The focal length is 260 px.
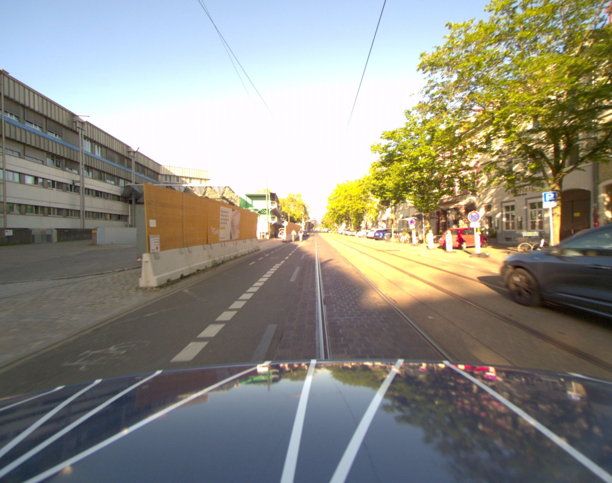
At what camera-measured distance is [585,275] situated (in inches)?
146

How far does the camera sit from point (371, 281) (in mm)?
8487

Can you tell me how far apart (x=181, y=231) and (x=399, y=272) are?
27.4ft

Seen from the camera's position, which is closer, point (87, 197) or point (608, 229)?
point (608, 229)

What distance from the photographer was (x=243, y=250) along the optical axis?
16.8 m

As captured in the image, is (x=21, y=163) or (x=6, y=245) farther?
(x=21, y=163)

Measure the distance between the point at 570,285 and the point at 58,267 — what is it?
17.0 m

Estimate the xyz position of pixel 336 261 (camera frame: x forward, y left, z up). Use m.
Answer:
(14.10, -1.72, -1.05)

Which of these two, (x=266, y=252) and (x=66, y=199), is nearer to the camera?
(x=266, y=252)

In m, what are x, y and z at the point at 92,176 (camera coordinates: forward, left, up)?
(35.45, 28.73, 8.80)

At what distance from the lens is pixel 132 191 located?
43.0m

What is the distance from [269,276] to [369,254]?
382 inches

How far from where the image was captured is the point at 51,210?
29.5 metres

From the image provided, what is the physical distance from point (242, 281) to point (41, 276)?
7.67 metres

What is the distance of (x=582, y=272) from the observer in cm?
376

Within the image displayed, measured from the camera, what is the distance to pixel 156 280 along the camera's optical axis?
7721mm

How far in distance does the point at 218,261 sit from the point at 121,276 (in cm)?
370

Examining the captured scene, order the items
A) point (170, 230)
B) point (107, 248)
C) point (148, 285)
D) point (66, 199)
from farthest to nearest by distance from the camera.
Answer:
point (66, 199), point (107, 248), point (170, 230), point (148, 285)

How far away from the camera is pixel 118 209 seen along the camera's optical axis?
134 ft

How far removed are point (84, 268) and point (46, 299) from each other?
5.73 m

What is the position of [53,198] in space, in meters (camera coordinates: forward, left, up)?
(29.00, 27.58, 4.71)

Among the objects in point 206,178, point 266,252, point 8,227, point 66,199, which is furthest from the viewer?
point 206,178

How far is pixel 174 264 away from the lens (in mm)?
8850
